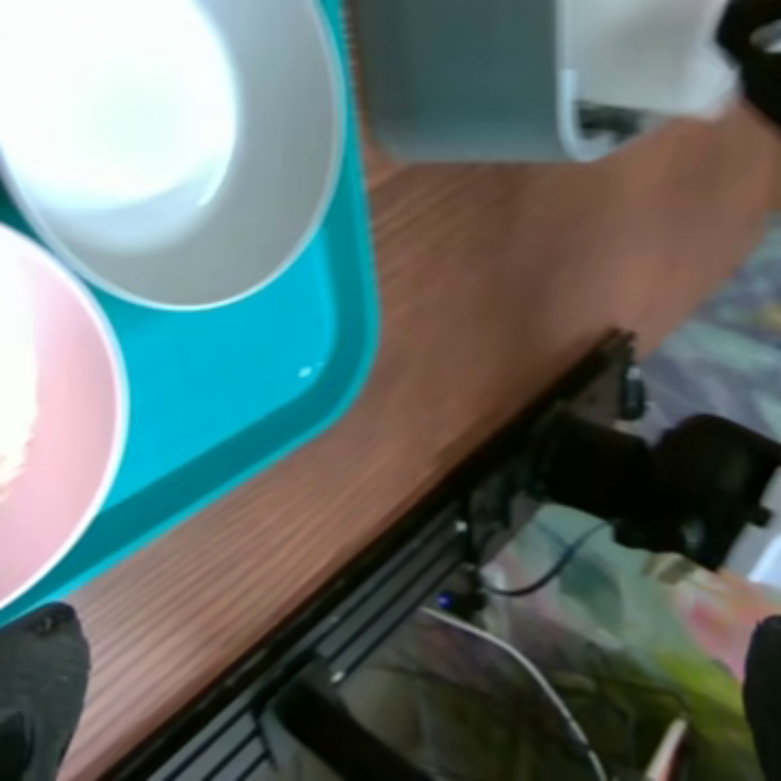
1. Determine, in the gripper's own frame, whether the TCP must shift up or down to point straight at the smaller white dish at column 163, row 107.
up
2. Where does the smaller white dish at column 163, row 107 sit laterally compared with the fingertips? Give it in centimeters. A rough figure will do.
left: 9 centimeters
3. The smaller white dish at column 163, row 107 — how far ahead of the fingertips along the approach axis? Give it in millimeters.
roughly 195 millimeters
